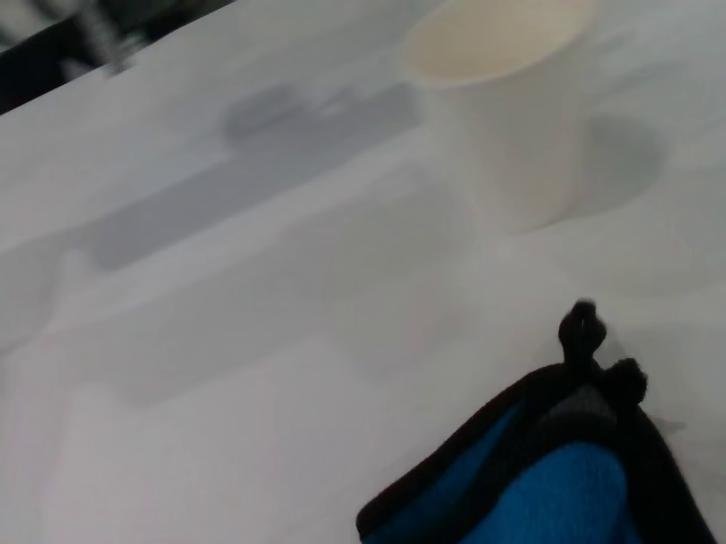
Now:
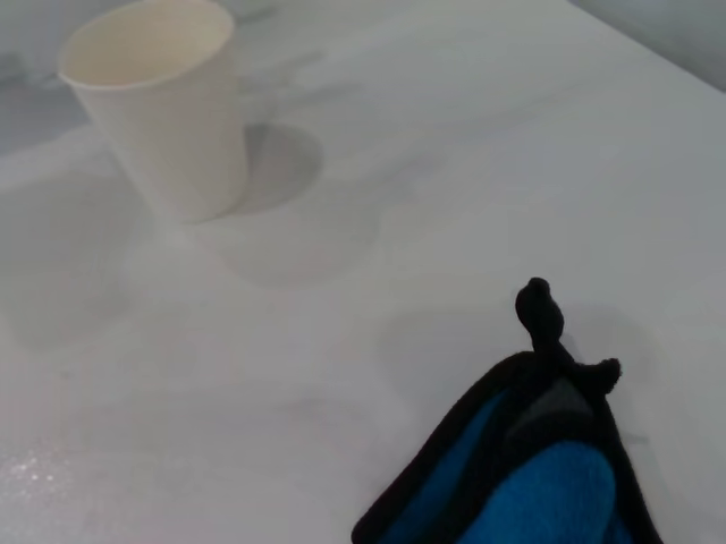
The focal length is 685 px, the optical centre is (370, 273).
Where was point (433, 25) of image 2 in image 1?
out of view
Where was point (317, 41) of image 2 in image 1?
[604, 24]
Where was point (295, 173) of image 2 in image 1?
[624, 166]
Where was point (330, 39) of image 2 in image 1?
[620, 20]
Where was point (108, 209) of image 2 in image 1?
[417, 224]
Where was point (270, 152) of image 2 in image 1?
[586, 147]
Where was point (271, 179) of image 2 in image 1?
[597, 176]
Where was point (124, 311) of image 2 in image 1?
[465, 330]
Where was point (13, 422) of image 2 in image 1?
[375, 455]
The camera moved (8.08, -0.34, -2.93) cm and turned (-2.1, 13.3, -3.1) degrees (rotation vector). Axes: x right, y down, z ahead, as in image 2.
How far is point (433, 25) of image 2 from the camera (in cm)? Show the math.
Match in image 1: out of view, so can't triangulate
Depth by eye ≈ 43.7 cm
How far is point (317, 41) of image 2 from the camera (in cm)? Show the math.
Match in image 1: (604, 24)
Lens distortion: small
Without the rotation = (604, 24) rotated by (2.1, -13.3, 3.1) degrees = (452, 17)
Disparity in x = 452 - 317 = 135 px
Pixels from centre = 452 - 370 = 82 px
Depth = (focal length * move right - pixels from centre * move ahead) / disparity = (685 * 8.08 - 82 * (-2.93)) / 135 = (5534.8 - (-240.26)) / 135 = 5775.06 / 135 = 42.8 cm
